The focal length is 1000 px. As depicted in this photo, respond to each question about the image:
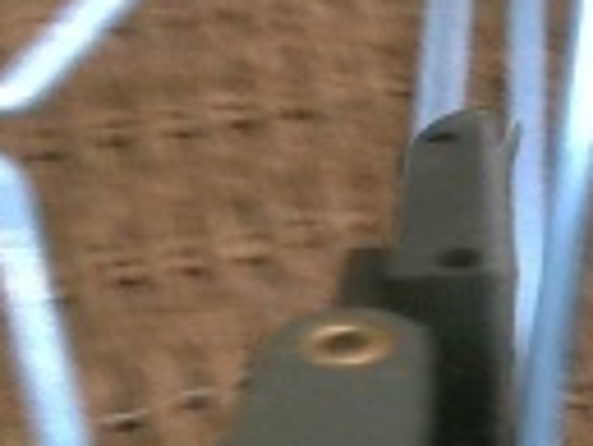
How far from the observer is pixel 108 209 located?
0.195 metres

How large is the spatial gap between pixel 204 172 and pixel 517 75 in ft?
0.252

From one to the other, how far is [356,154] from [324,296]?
0.108 ft

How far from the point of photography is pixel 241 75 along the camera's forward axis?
21.3 cm

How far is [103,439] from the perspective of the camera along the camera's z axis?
0.582ft

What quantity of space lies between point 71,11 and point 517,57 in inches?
3.77

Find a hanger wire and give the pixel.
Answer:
[581, 20]

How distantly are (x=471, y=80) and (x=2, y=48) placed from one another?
95 millimetres

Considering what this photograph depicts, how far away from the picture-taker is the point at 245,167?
20.4cm

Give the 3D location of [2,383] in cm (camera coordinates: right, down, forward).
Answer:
(-4.8, 2.7, 17.8)

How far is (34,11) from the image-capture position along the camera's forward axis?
0.209m

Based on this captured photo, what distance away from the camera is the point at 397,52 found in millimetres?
224

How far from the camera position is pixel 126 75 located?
207 mm

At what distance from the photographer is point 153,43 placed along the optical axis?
0.694 feet

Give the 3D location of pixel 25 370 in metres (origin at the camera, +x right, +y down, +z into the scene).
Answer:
(-0.045, 0.025, 0.180)
